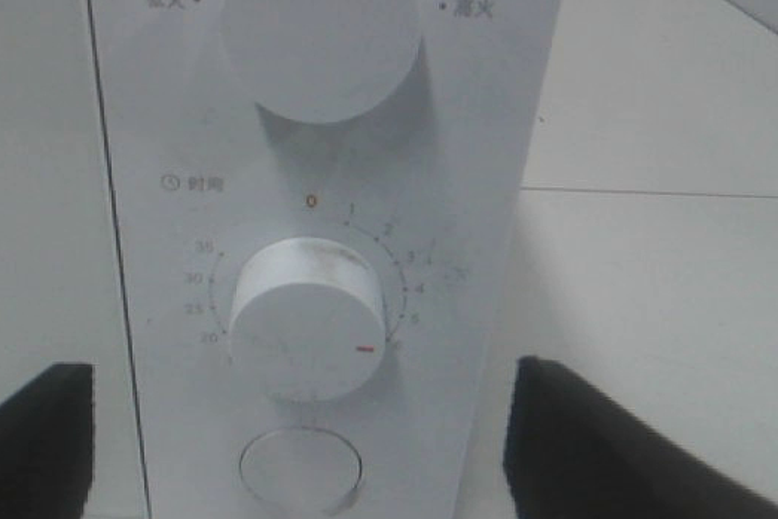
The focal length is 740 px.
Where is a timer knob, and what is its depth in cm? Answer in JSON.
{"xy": [308, 316], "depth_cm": 17.2}
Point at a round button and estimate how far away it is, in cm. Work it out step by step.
Pixel: (301, 470)
Endpoints: (240, 471), (360, 471)
Size in the image = 360 - 240 = 120 px
True size ≈ 3.6 cm
Depth = focal length * true size / size in the image = 740 * 3.6 / 120 = 22.2 cm
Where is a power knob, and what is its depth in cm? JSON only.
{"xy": [320, 9], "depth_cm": 13.6}
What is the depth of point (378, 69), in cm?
14.1
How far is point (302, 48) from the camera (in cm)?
13.9
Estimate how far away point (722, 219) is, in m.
0.46
